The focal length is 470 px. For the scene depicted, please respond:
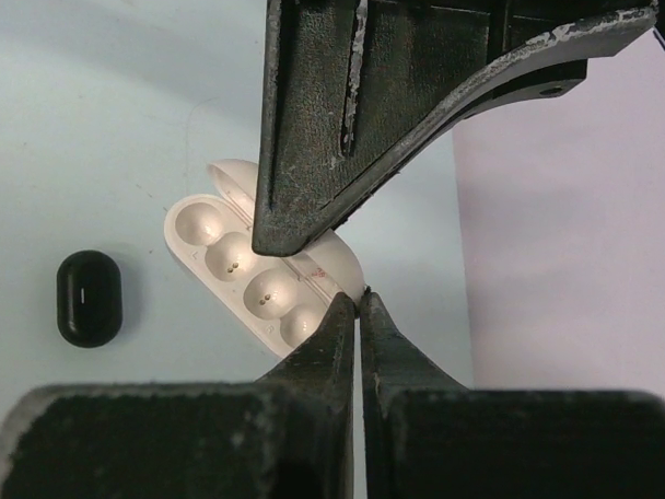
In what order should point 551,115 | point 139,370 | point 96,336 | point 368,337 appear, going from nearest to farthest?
point 368,337
point 96,336
point 139,370
point 551,115

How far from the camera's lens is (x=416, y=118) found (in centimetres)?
13.1

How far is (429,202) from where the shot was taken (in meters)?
0.634

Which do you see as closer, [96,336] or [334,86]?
[334,86]

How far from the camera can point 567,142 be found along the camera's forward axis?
0.571 meters

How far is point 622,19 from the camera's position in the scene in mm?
112

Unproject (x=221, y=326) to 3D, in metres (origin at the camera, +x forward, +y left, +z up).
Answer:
(0.403, 0.093, -0.065)

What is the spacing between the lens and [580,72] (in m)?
0.149

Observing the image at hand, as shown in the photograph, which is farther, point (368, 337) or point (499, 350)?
point (499, 350)

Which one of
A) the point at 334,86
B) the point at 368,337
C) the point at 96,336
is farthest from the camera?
the point at 96,336

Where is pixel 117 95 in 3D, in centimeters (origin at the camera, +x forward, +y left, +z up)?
(39.6, 17.7, 12.7)

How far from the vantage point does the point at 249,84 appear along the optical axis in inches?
19.19

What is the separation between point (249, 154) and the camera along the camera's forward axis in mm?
466

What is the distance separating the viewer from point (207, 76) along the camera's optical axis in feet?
1.500

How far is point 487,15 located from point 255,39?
43.0 centimetres

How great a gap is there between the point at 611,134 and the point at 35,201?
0.576 m

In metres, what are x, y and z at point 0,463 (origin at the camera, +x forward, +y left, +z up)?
(0.034, 0.023, -0.015)

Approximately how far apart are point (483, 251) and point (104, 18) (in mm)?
504

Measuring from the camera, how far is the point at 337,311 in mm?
123

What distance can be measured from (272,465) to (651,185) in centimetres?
57.8

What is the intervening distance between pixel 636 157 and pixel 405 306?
30.9 centimetres

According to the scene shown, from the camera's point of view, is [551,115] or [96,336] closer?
[96,336]

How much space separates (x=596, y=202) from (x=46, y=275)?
545 mm
